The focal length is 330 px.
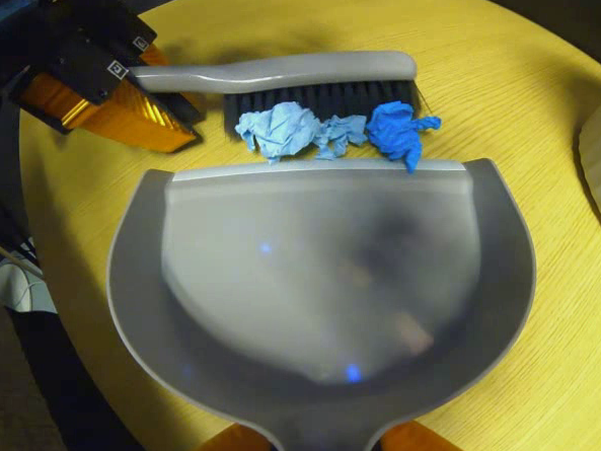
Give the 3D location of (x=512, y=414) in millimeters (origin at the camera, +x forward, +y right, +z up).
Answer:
(137, 133, -129)

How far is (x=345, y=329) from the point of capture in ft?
0.497

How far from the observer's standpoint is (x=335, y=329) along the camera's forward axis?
5.99 inches

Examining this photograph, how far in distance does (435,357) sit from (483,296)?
4.3 cm

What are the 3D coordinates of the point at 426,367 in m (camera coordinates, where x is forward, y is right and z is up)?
(0.128, 0.058, -0.073)

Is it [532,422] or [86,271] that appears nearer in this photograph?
[532,422]

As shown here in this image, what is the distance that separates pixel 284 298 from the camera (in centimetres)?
16.2

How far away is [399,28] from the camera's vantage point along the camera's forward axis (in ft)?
1.001

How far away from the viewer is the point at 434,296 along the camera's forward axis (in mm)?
152

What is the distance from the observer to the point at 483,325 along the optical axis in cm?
12.5

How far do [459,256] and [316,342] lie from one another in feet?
0.302

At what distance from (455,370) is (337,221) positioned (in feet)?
0.347

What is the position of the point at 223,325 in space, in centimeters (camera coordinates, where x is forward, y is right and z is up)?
(15.5, -4.0, -5.7)

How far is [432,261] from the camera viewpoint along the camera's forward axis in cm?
16.1

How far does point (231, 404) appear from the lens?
0.111 metres

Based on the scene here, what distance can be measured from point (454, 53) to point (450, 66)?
0.115 ft

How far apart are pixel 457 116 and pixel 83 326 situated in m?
0.352

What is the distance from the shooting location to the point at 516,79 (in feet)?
0.845

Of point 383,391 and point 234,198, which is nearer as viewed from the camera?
point 383,391

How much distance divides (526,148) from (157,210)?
283 millimetres
